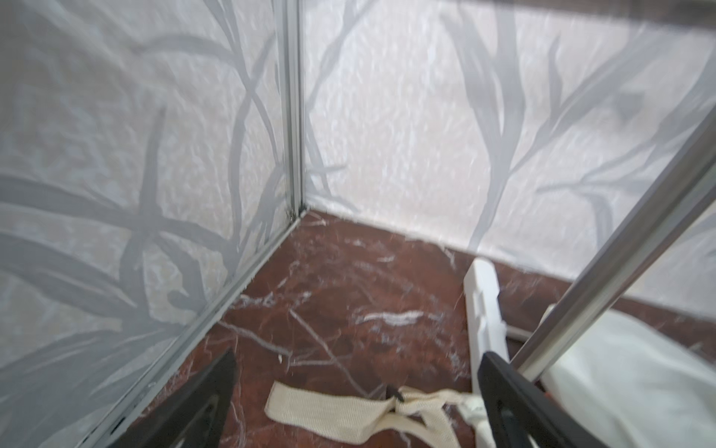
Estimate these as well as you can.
> Determine if the end effector, advanced 4 centimeters along its pointing direction, would still be short of the strap. Answer in JSON.
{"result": true}
> L/R offset to the strap from the tips? In centimetres, please. Answer in JSON. Positive means right.
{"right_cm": -0.9}
